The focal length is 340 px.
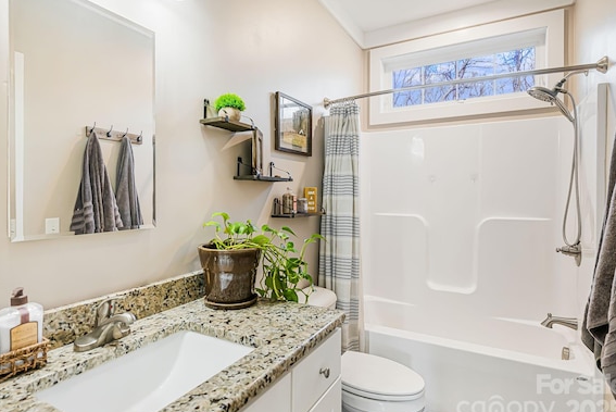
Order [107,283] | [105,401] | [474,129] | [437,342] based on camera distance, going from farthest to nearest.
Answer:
[474,129], [437,342], [107,283], [105,401]

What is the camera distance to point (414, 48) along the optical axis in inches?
109

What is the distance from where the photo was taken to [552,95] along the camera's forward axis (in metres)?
1.82

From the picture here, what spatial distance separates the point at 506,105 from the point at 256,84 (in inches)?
75.1

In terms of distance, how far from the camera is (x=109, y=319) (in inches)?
38.1

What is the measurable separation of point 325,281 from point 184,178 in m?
1.25

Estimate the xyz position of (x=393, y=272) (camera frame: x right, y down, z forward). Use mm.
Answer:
(689, 534, 2787)

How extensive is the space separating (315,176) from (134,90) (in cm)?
135

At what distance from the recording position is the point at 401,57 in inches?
113

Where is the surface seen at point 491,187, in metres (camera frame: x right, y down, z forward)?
(1.33, -0.13, 2.52)

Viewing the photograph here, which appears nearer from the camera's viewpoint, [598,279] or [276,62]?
[598,279]

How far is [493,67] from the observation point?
2685 mm

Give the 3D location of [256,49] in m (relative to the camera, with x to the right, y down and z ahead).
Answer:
(-0.25, -0.77, 1.69)

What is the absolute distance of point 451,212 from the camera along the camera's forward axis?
2.63 metres

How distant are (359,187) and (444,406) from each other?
135 cm

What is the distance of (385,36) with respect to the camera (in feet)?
9.36

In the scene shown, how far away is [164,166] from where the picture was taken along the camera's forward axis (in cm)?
121

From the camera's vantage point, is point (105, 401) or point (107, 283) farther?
point (107, 283)

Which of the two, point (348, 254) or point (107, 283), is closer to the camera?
point (107, 283)

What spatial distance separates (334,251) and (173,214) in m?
1.20

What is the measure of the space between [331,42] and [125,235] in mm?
1964

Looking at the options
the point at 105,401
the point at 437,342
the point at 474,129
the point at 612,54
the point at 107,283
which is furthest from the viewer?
the point at 474,129

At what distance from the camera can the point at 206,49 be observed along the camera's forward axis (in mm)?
1393
